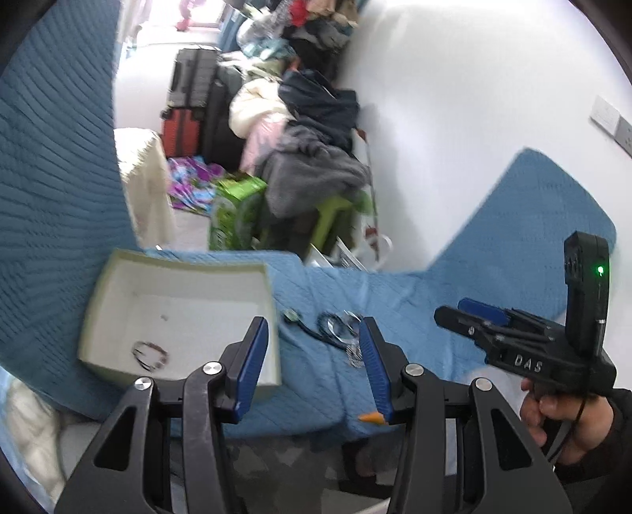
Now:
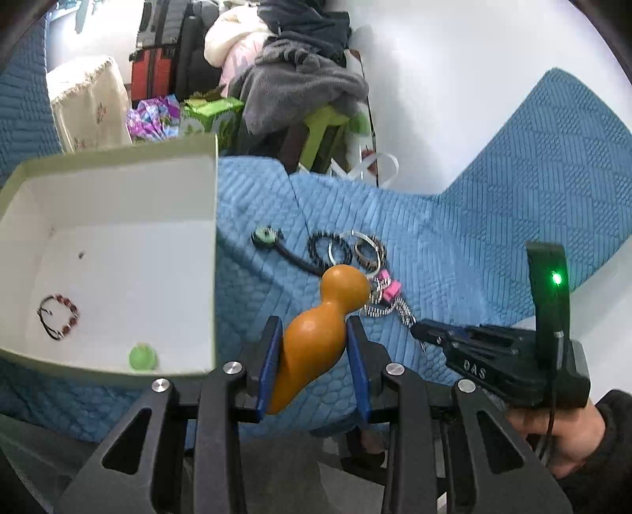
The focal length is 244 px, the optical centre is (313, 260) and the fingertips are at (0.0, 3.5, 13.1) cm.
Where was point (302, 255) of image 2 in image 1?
[313, 328]
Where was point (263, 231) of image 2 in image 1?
[289, 312]
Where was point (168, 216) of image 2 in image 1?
[228, 300]
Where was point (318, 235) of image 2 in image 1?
[323, 315]
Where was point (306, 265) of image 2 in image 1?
[316, 335]
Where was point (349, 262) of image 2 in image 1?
[344, 333]
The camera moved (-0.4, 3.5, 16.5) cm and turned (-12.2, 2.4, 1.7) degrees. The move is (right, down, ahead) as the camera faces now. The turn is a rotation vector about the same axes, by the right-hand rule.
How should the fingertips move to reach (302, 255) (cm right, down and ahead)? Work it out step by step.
Match in image 1: (313, 328)
Lens distortion: too large to triangulate
Depth ≈ 27.2 cm
Right of the camera = (x - centre x) × depth / focal length = (302 - 313) × 27.2 / 244 = -1.2 cm
Down from the camera = (y - centre y) × depth / focal length = (255 - 260) × 27.2 / 244 = -0.6 cm
From the fingertips = (right, down, depth) - fingertips = (-1.2, -0.6, 27.2) - (0.0, 3.5, 13.1) = (-1.2, -4.1, 14.1) cm
Between the fingers? no
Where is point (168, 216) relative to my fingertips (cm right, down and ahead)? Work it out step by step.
Match in image 1: (228, 300)
Lens distortion: too large to triangulate
Depth ≈ 22.7 cm
Right of the camera ≈ -15.6 cm
Down from the camera ≈ -4.7 cm
From the fingertips = (right, down, depth) - fingertips = (-15.6, -4.7, 22.7) - (0.0, 3.5, 13.1) = (-15.6, -8.2, 9.6) cm
Between the fingers? no
